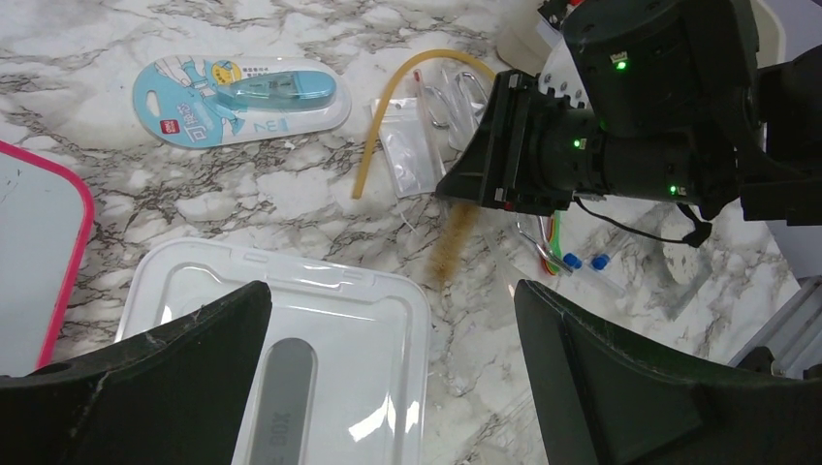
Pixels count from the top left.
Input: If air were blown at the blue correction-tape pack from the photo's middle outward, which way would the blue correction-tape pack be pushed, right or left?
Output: left
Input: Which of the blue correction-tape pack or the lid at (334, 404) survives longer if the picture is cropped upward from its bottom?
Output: the blue correction-tape pack
